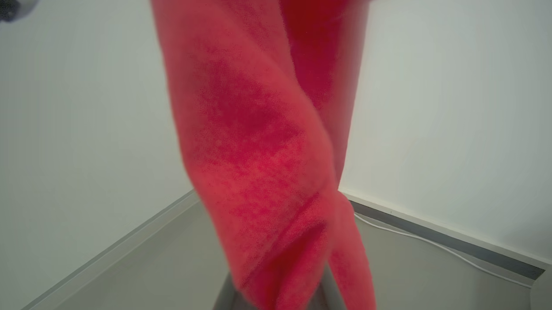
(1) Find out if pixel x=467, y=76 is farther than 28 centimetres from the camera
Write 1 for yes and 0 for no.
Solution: 1
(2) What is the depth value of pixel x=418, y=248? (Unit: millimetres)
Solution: Roughly 491 millimetres
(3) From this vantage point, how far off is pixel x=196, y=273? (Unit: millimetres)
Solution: Roughly 460 millimetres
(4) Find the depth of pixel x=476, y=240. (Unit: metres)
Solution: Roughly 0.521 metres
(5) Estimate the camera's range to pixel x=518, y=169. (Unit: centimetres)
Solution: Roughly 41.3 centimetres
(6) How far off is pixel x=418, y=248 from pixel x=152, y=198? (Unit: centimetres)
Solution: Roughly 68.7 centimetres
